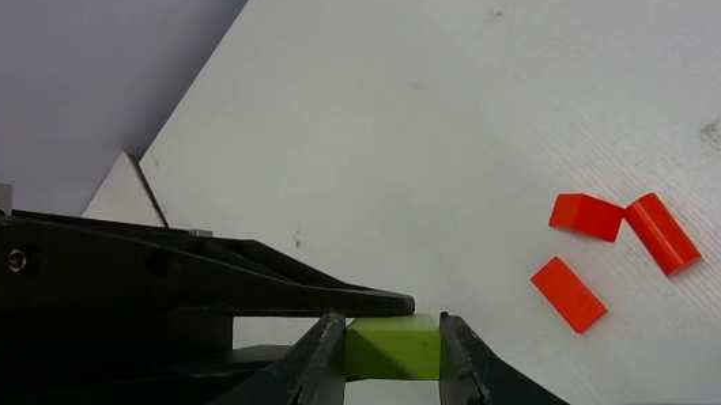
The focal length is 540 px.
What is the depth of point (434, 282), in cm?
43.8
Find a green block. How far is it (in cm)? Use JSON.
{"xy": [385, 348], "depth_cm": 14.3}
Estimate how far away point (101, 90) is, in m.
0.643
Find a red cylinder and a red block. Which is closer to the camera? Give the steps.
Red cylinder: at (669, 245), depth: about 32.7 cm
Red block: at (588, 215), depth: about 36.2 cm
Compare the depths: 32.7 < 36.2
Closer: red cylinder
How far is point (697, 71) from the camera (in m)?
0.351
